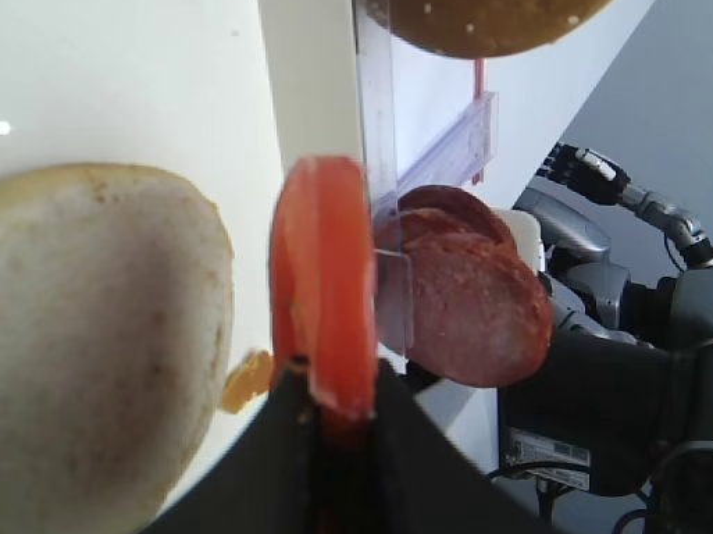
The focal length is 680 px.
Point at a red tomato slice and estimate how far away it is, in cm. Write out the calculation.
Location: (323, 267)
Endpoints: (323, 157), (323, 405)
Span in pixels = 405 - 157 = 248 px
Physical span ≈ 3.6 cm
Depth = focal length * physical span / span in pixels = 680 * 3.6 / 248 = 9.9 cm
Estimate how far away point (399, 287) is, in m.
0.24
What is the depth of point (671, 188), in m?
1.56
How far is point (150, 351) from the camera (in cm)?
14.8
